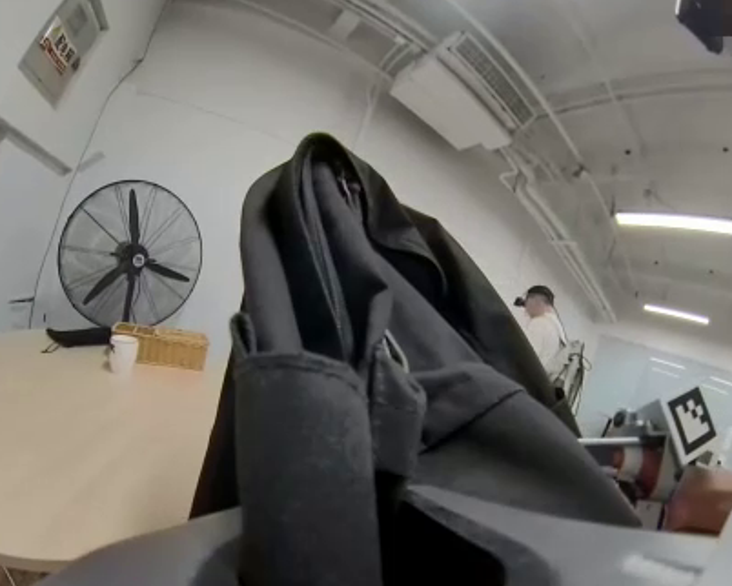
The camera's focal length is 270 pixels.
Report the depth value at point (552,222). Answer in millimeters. 2948mm
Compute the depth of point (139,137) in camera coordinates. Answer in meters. 1.431m
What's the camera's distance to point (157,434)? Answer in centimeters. 41.3cm
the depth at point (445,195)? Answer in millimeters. 2790mm
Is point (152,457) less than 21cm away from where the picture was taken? no
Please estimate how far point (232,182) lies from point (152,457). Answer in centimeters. 186.3cm
